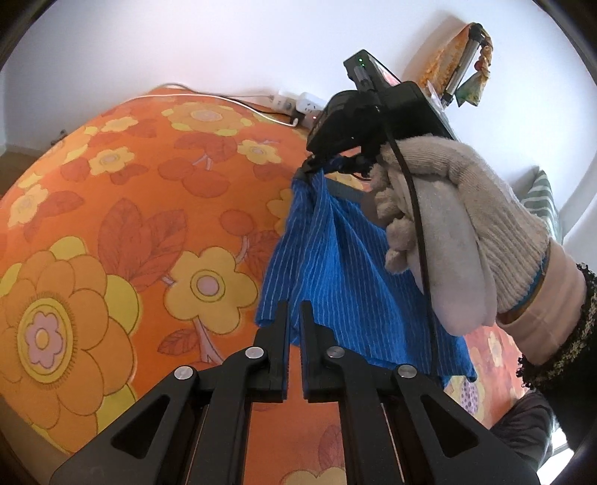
Check whether the distance from the camera to the bed at pixel (131, 209) exceeds 0.3 metres. Yes or no?

No.

Can you measure the blue pants at pixel (336, 269) to the bed at pixel (131, 209)?

0.188 metres.

Tell me the distance from the viewpoint to pixel (151, 203).

0.178 metres.

